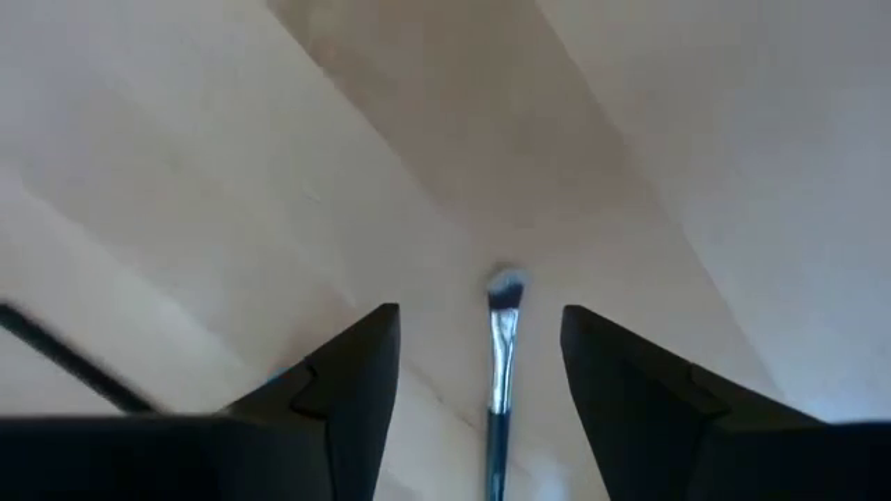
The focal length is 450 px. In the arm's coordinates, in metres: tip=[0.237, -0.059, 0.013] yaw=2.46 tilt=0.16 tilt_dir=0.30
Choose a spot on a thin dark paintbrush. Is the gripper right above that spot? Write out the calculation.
Thin dark paintbrush: at (497, 375)
Going straight down, the gripper lands at: (487, 266)
Gap right in the image ≈ 0.005 m
Gap up in the image ≈ -0.041 m
Image right, in the arm's axes = (cos(yaw), sin(yaw)) = (cos(2.46), sin(2.46)) = (-0.777, 0.630)
Image up, in the arm's axes = (-sin(yaw), cos(yaw)) = (-0.630, -0.777)
Move = gap right × image right + gap up × image up = 0.005 × (-0.777, 0.630) + (-0.041) × (-0.630, -0.777) = (0.022, 0.035) m
Target = tip + move = (0.237, -0.059) + (0.022, 0.035) = (0.259, -0.024) m
Length of the move = √(0.022² + 0.035²) = 0.041 m
Lined up (within 0.02 m)? 0.041 ≥ 0.02, so no
